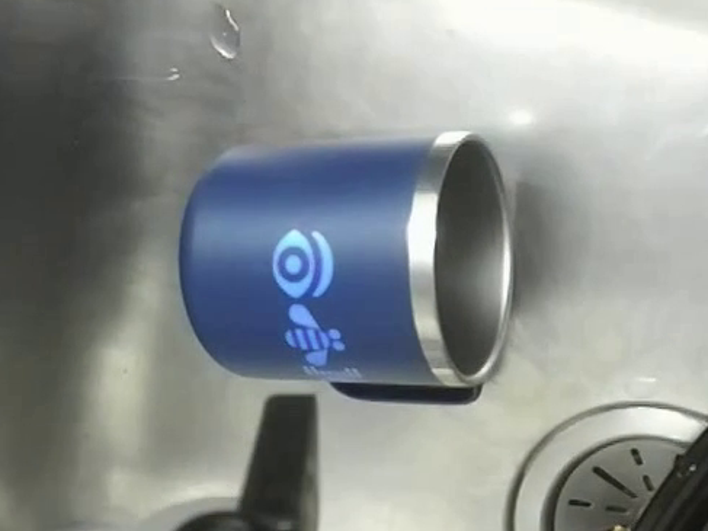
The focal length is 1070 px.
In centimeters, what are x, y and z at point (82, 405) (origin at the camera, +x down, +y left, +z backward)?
(6.8, 13.1, -52.4)

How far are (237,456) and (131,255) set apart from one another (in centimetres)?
10.8

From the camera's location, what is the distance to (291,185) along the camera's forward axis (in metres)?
0.392

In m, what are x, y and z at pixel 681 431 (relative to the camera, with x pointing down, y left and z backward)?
(0.065, -0.127, -0.407)

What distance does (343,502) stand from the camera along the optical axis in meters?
0.493

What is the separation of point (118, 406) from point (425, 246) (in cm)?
23.2

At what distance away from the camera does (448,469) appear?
462 millimetres

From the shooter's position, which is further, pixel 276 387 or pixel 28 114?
pixel 276 387

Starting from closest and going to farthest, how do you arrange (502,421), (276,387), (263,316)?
(263,316)
(502,421)
(276,387)

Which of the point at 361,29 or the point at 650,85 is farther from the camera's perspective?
the point at 361,29

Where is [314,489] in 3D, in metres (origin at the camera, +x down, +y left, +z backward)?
(0.028, 0.005, -0.134)

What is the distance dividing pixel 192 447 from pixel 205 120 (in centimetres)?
16.0

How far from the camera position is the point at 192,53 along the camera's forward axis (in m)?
0.486

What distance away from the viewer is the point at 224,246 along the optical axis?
1.304 feet

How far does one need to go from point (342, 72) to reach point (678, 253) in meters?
0.159

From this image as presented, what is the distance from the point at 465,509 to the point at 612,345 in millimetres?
102

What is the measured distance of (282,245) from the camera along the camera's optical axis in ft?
1.263

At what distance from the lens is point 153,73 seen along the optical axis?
1.610 ft

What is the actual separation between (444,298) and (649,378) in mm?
94

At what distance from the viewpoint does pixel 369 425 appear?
479 millimetres

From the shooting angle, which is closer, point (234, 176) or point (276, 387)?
point (234, 176)

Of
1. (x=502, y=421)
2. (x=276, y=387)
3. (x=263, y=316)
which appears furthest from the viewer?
(x=276, y=387)

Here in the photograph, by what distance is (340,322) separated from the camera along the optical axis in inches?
14.91
